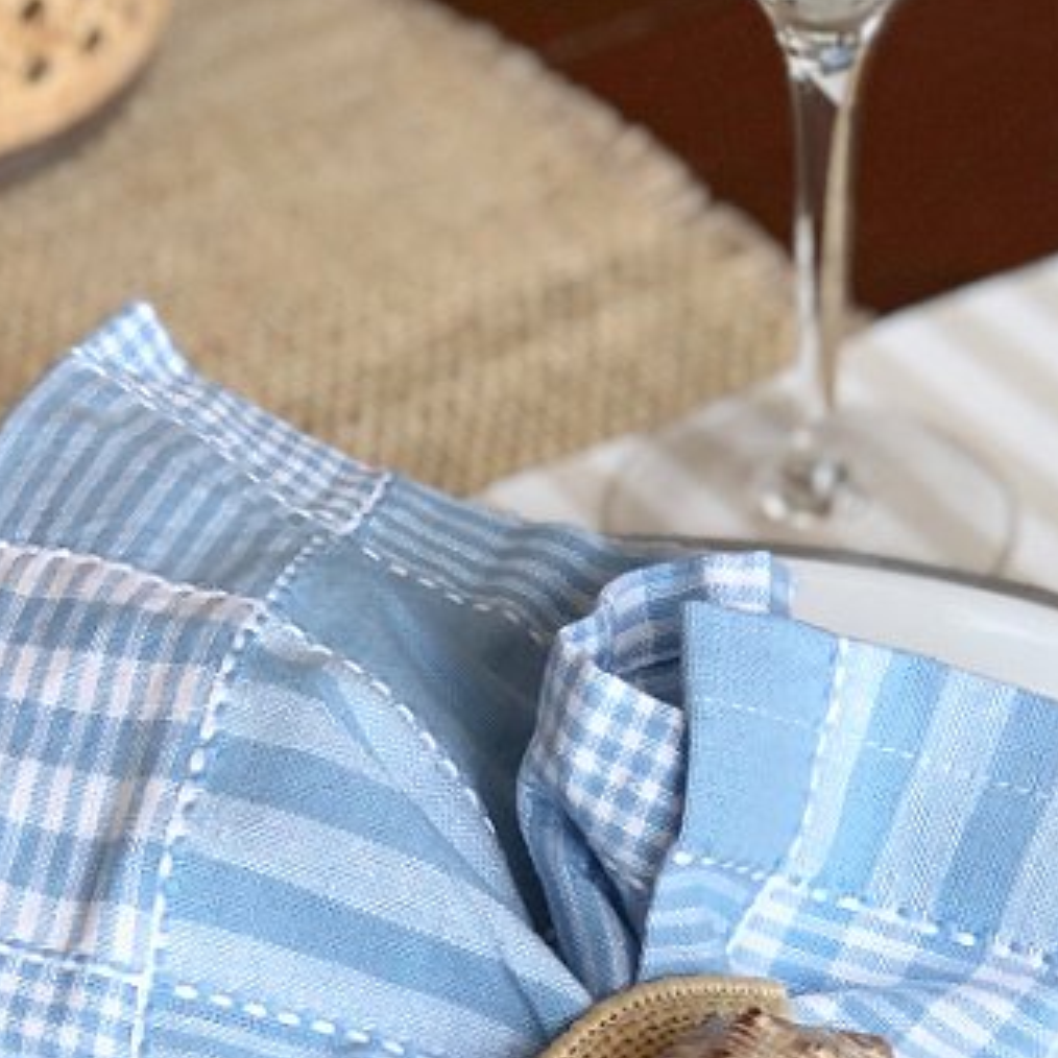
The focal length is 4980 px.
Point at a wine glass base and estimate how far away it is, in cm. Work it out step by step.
Location: (852, 514)
Endpoints: (611, 474), (1015, 505)
Apparent span = sqrt((1015 - 611)**2 + (505 - 474)**2) = 405 px
Actual span ~ 7.2 cm
Distance from the camera = focal length * actual span / apparent span = 4980 * 7.2 / 405 = 88.5 cm
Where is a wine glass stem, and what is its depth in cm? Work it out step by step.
Location: (818, 258)
Endpoints: (812, 514), (831, 32)
Apparent span = sqrt((831 - 812)**2 + (514 - 32)**2) = 482 px
Actual span ~ 8.2 cm
Distance from the camera = focal length * actual span / apparent span = 4980 * 8.2 / 482 = 84.7 cm
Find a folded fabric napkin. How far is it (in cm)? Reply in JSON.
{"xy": [411, 1012], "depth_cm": 65.6}
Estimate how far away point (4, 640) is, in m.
0.675
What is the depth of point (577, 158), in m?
0.994
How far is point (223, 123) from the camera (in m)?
1.002
